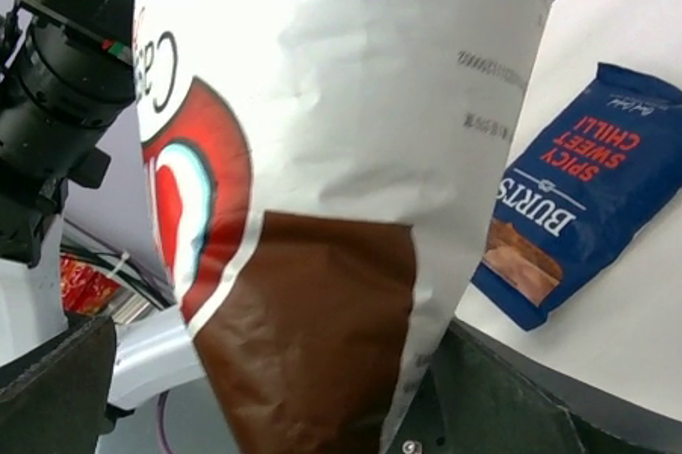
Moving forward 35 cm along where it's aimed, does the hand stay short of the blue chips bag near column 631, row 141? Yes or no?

No.

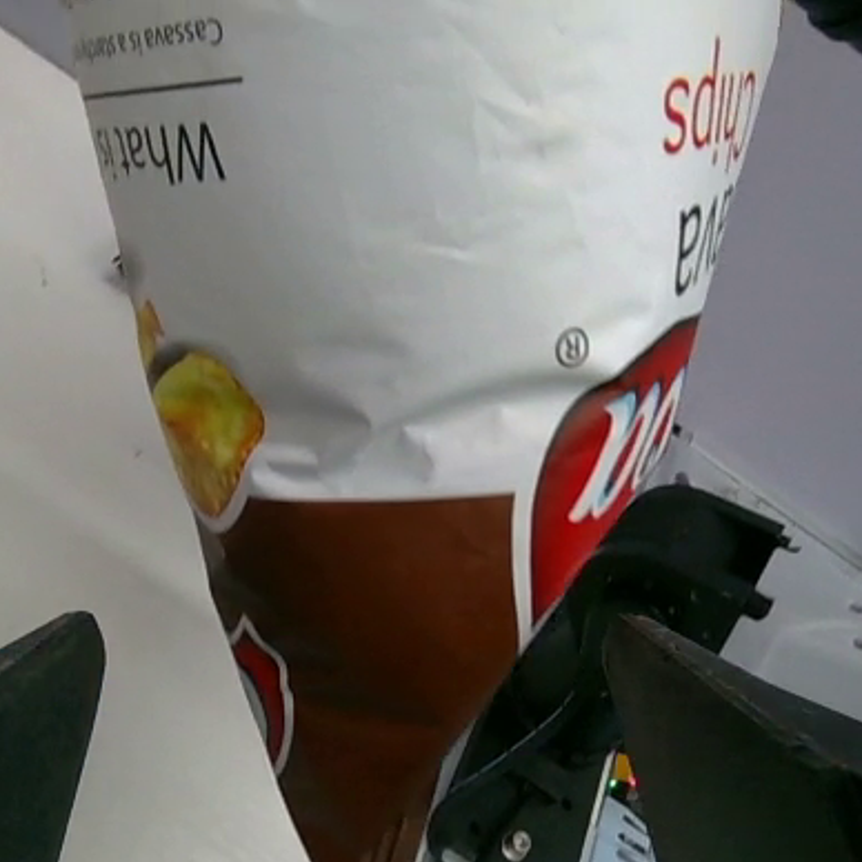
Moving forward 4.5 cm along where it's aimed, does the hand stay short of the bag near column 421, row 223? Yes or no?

No.

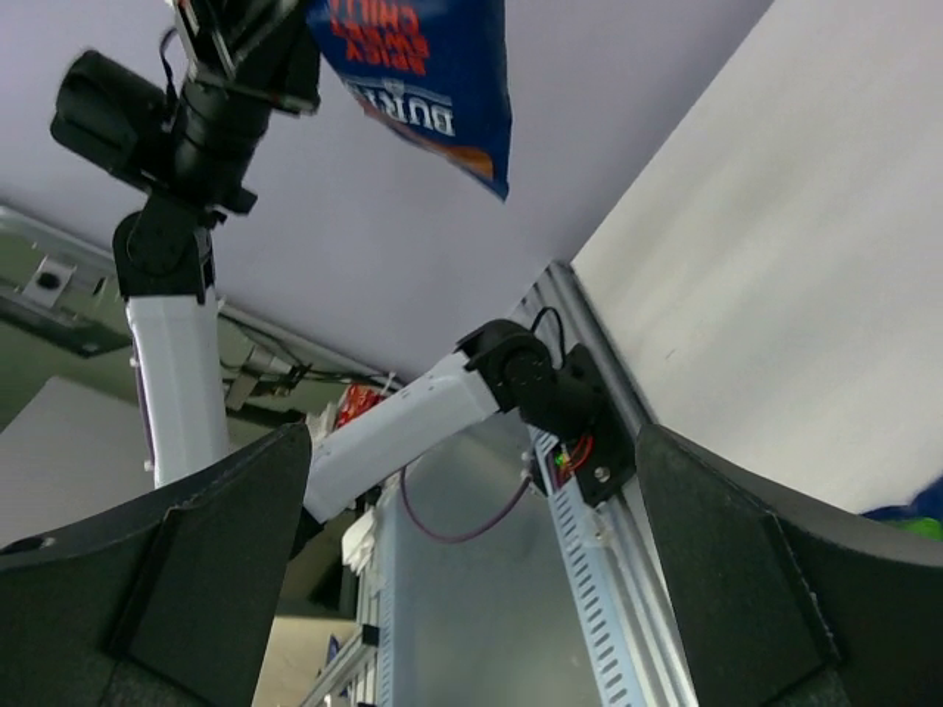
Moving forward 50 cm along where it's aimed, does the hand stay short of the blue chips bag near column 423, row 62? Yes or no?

No.

